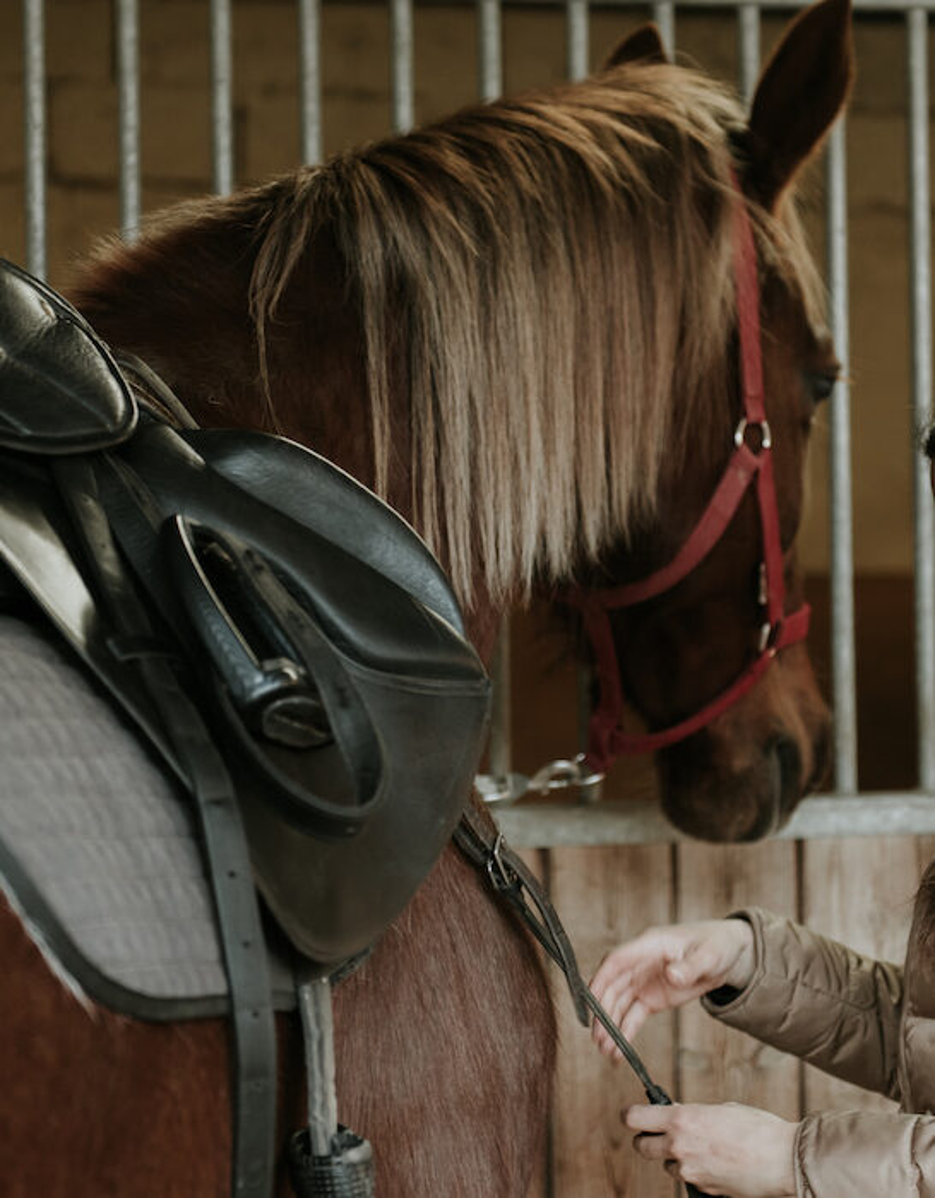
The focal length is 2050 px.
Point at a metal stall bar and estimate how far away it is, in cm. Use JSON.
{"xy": [843, 480], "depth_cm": 276.1}
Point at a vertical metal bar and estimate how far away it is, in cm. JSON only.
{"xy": [920, 379], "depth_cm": 276.1}
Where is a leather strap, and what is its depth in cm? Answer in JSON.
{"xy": [211, 822], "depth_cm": 152.7}
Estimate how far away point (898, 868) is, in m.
2.757
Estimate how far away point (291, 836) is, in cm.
155.4
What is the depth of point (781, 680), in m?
2.386
